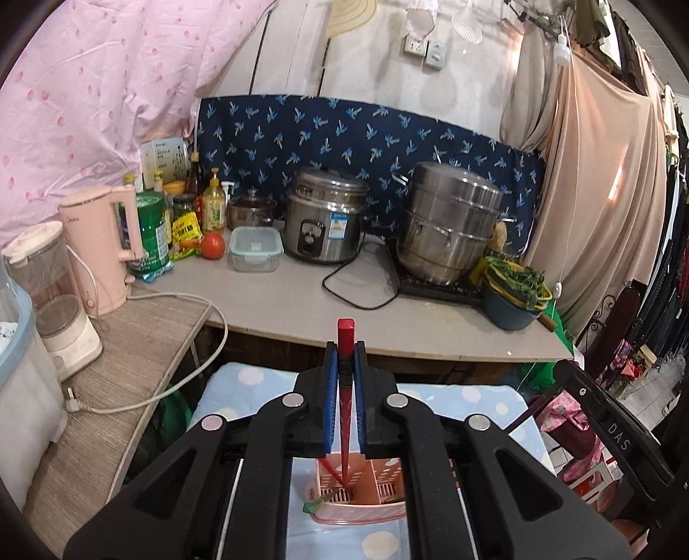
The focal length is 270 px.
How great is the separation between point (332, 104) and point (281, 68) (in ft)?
1.020

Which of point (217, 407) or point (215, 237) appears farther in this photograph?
point (215, 237)

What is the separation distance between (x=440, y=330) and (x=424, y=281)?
161mm

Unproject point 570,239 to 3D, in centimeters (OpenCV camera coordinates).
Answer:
(99.5, -17.8, 84.4)

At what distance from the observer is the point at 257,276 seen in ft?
2.240

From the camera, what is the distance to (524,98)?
0.737m

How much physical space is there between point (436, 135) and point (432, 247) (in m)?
0.486

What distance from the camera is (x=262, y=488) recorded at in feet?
0.144

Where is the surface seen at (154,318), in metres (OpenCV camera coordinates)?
(-0.376, 0.078, 0.420)

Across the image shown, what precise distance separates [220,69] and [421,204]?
3.043ft

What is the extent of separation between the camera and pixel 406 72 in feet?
2.653

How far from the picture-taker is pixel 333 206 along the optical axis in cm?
70.4

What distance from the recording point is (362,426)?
76 mm

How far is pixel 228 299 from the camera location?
1.874 ft

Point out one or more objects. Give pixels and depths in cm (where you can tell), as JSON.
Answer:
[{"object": "pink kettle", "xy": [103, 246]}, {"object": "grey counter", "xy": [302, 302], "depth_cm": 62.3}, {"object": "red chopstick", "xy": [346, 336], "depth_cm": 11.2}, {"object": "wooden side shelf", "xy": [129, 345], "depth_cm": 34.7}, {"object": "pink slotted basket", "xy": [345, 515]}, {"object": "rice cooker", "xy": [323, 228], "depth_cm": 72.0}]

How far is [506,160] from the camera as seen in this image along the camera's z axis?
2.808 ft

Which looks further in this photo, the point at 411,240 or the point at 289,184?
the point at 289,184
